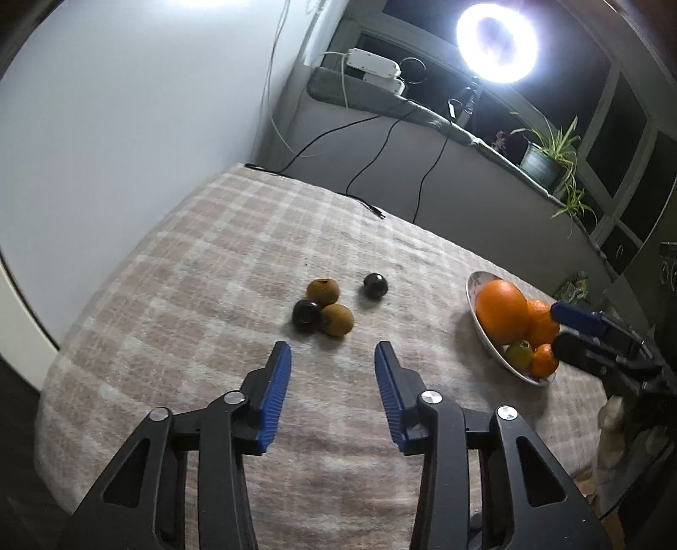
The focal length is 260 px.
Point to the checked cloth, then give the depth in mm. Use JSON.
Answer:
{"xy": [220, 262], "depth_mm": 213}

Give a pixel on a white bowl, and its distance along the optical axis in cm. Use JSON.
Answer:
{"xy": [487, 334], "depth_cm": 24.0}

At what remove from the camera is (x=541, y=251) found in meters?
0.686

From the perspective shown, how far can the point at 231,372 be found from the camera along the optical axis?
15.0 cm

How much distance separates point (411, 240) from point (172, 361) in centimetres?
33.3

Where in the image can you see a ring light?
[497,42]

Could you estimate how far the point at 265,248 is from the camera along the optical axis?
0.248 meters

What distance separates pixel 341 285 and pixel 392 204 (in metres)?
0.478

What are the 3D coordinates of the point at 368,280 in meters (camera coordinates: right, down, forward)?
(0.033, -0.001, 0.250)

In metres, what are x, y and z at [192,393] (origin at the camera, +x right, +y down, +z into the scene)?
(-0.085, 0.067, 0.130)

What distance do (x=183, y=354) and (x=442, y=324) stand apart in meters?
0.241

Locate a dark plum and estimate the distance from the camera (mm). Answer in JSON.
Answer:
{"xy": [306, 315], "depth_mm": 189}

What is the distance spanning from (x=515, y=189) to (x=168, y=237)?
794 millimetres

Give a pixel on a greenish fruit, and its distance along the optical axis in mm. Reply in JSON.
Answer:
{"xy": [519, 354], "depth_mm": 213}

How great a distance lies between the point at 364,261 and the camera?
0.291 m

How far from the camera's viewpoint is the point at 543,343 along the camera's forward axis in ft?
0.718

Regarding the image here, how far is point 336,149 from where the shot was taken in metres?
0.568

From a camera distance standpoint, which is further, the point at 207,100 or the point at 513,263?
the point at 513,263

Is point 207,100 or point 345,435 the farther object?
point 207,100

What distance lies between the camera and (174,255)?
0.199m

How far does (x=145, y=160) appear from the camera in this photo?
0.171 meters

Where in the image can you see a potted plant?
[546,157]

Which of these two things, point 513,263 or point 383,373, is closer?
point 383,373
